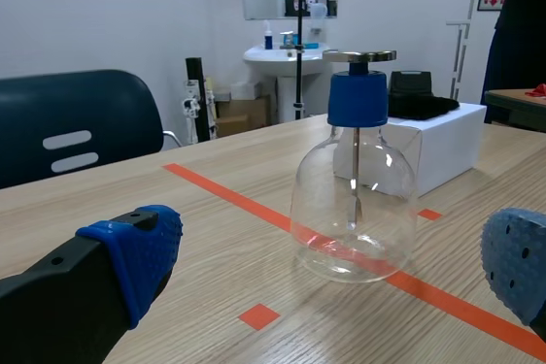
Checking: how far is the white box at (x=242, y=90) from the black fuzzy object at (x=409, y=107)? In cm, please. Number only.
231.9
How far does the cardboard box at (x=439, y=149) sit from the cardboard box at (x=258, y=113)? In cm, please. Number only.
237.2
